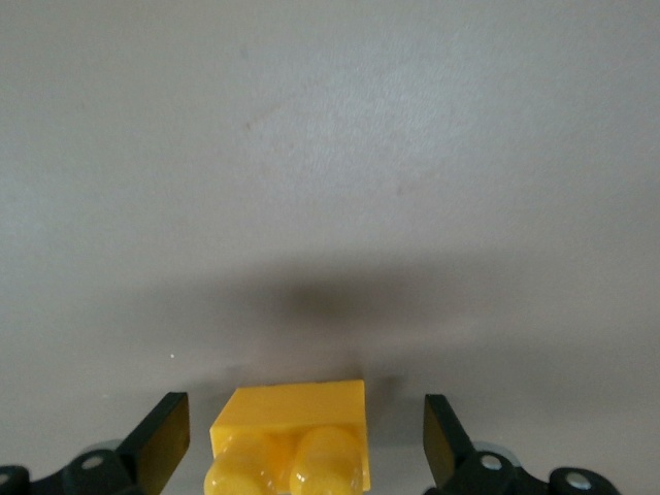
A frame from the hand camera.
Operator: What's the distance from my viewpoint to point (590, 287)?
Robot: 178mm
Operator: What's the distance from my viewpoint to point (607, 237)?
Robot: 176mm
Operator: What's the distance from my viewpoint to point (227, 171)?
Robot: 181mm
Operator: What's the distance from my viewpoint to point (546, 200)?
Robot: 175mm
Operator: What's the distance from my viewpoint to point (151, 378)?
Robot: 193mm
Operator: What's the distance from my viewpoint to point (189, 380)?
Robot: 192mm
